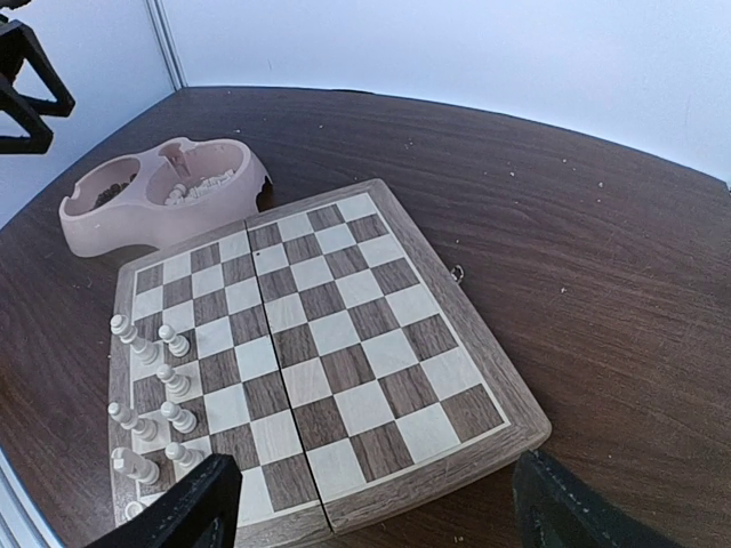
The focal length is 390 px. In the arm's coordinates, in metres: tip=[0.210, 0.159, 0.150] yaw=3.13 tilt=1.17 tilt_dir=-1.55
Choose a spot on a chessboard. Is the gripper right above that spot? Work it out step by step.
Chessboard: pixel (361, 394)
Going straight down, the gripper lands at: (398, 526)
Error right in the picture: about -0.020 m
Error up in the picture: about 0.082 m
Picture right, in the arm's axes = (cos(yaw), sin(yaw)) = (cos(3.13), sin(3.13)) = (-1.000, 0.012)
Picture up, in the arm's axes = (-sin(yaw), cos(yaw)) = (-0.012, -1.000)
Move = error right * picture right + error up * picture up = -0.020 * (-1.000, 0.012) + 0.082 * (-0.012, -1.000) = (0.019, -0.082) m
New position = tip + move = (0.210, 0.159) + (0.019, -0.082) = (0.229, 0.077) m
Distance to move = sqrt(0.019^2 + (-0.082)^2) = 0.084 m
Lined up (within 0.02 m)? 0.084 >= 0.02, so no
